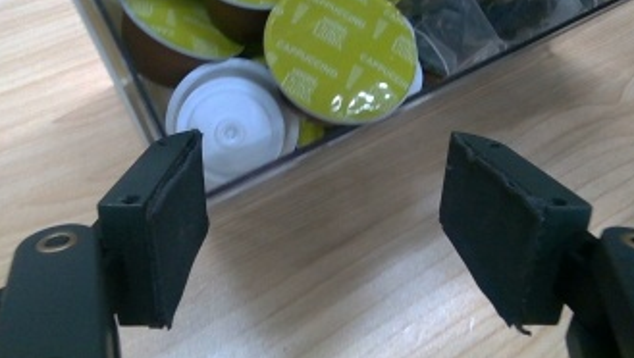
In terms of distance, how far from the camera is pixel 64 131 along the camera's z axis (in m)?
0.24

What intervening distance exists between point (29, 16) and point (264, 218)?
0.26 metres

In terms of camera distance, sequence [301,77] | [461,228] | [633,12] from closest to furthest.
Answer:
1. [461,228]
2. [301,77]
3. [633,12]

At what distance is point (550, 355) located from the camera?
0.556 feet

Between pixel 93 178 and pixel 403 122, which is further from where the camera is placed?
pixel 403 122

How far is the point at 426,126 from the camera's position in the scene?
24.0cm

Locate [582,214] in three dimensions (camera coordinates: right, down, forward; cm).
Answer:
(4.7, 0.6, 7.6)

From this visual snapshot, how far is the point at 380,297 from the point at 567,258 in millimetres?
114

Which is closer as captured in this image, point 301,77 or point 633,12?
point 301,77

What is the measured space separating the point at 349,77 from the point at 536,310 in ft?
0.28

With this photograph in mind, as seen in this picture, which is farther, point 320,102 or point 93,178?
point 93,178

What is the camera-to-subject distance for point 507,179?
8.5 cm

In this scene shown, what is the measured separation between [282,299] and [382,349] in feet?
0.15

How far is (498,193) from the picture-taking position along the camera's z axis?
0.286 feet

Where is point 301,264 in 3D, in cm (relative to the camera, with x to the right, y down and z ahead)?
(-0.7, 3.9, 19.1)

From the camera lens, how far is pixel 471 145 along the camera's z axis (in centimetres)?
10.0

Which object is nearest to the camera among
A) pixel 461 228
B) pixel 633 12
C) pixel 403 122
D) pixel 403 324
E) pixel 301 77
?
pixel 461 228

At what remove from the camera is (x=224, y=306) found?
0.18 meters

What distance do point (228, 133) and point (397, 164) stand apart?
0.11m

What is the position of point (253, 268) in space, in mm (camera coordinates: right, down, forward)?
(-29, 40, 190)

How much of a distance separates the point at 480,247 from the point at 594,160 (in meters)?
0.17

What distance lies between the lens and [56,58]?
0.908 ft

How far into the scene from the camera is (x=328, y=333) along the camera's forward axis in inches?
6.83
